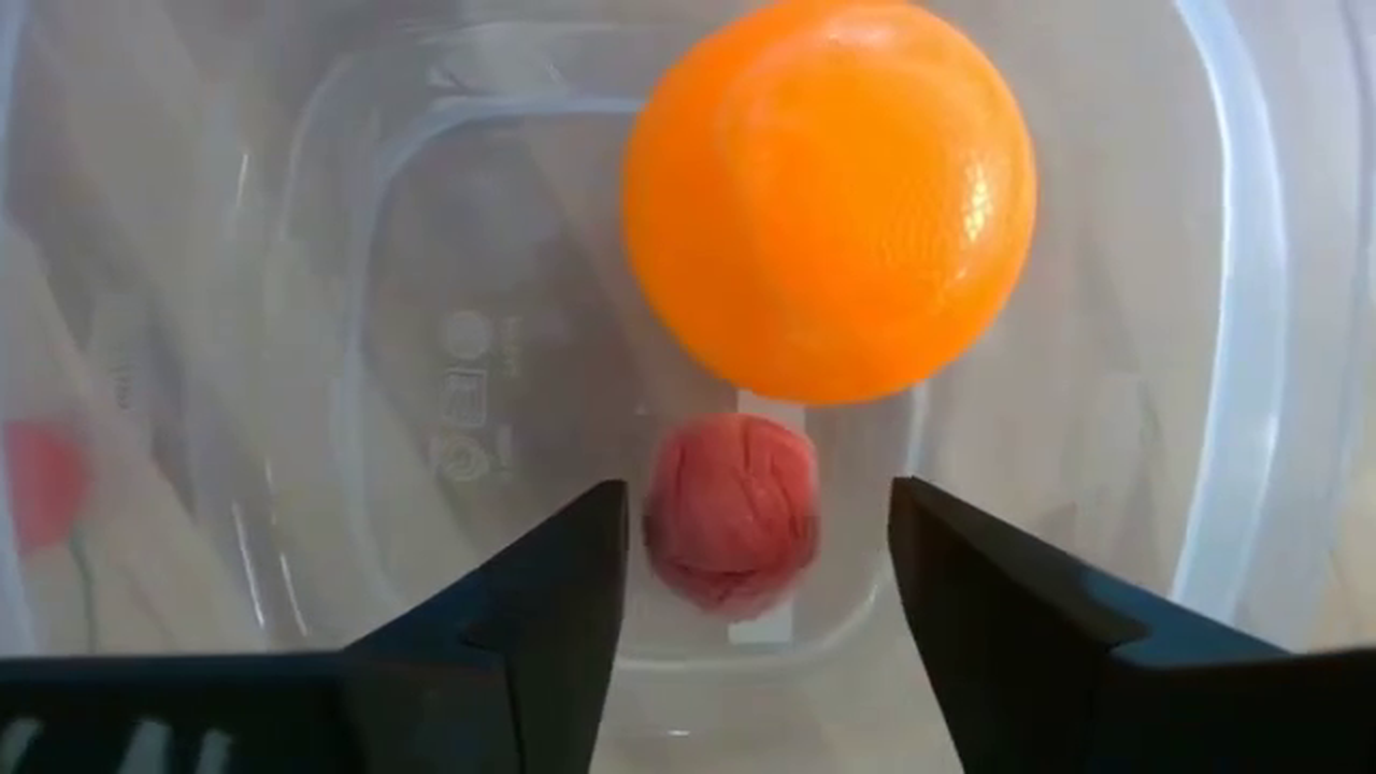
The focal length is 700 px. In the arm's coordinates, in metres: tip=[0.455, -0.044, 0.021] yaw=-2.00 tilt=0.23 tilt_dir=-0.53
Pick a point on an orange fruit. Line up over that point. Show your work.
Orange fruit: pixel (828, 194)
Where the gripper would land: (768, 511)
Gap right in the picture ~ 0.003 m
Gap up in the picture ~ 0.044 m
Picture right, in the arm's axes = (cos(yaw), sin(yaw)) = (cos(-2.00), sin(-2.00)) = (-0.416, -0.909)
Picture up, in the arm's axes = (-sin(yaw), cos(yaw)) = (0.909, -0.416)
Move = gap right * picture right + gap up * picture up = 0.003 * (-0.416, -0.909) + 0.044 * (0.909, -0.416) = (0.039, -0.021) m
New position = tip + move = (0.455, -0.044) + (0.039, -0.021) = (0.494, -0.065) m
Distance to move = sqrt(0.039**2 + (-0.021)**2) = 0.044 m
Lined up already (within 0.02 m)? 0.044 >= 0.02, so no
